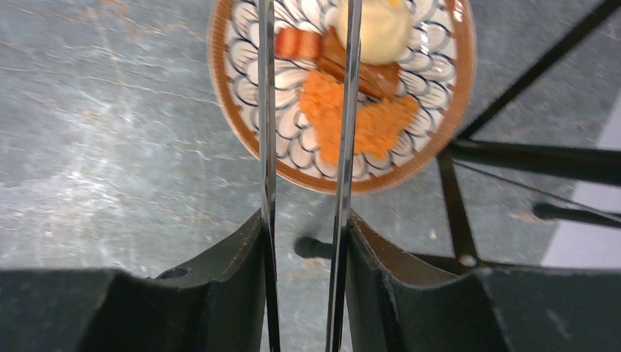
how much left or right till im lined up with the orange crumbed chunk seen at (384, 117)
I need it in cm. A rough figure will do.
6 right
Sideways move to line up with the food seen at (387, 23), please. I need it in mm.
55 right
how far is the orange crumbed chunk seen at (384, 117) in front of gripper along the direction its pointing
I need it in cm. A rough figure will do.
11
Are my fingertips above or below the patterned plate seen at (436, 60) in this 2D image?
Below
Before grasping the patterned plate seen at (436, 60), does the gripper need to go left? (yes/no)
No
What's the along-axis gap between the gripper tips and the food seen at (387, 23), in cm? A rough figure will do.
14
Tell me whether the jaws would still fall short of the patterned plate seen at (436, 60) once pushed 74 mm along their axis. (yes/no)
Yes
